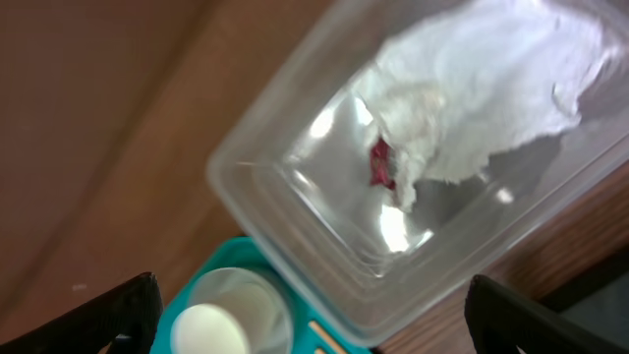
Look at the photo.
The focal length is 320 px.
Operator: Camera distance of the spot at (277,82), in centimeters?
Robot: 24.6 cm.
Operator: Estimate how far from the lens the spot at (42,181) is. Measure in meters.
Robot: 0.385 m.
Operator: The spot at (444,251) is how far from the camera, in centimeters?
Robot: 30.5 cm.
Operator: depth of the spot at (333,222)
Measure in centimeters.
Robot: 33.9 cm.
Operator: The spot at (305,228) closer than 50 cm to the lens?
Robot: Yes.
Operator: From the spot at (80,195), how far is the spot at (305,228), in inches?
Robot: 13.3 in.
